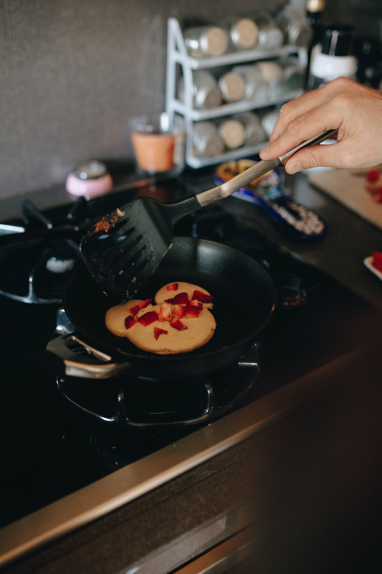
In this image, the depth of the black spatula at column 153, row 230 is roughly 90.7cm.
From the lens, the spice jar at column 206, row 41 is about 115.7cm away.
The depth of the orange candle in glass jar at column 153, row 150 is 121.9cm.
